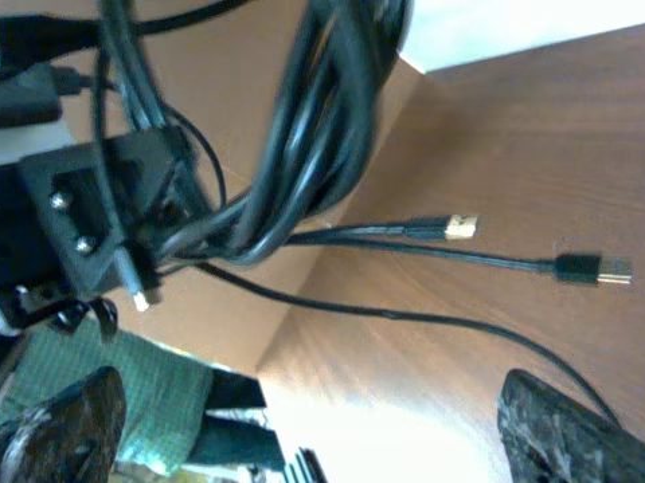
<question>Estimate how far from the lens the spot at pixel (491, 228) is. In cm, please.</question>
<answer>59.8 centimeters.</answer>
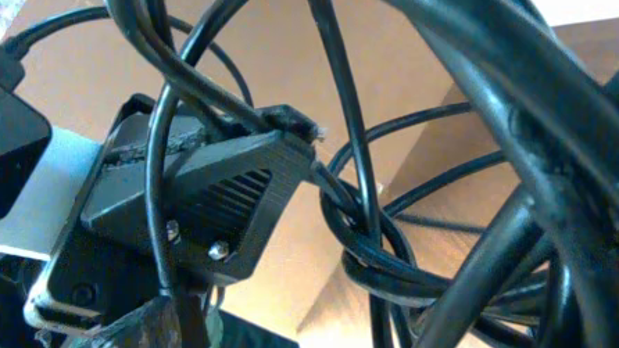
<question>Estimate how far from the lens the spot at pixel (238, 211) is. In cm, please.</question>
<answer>16.3 centimeters.</answer>
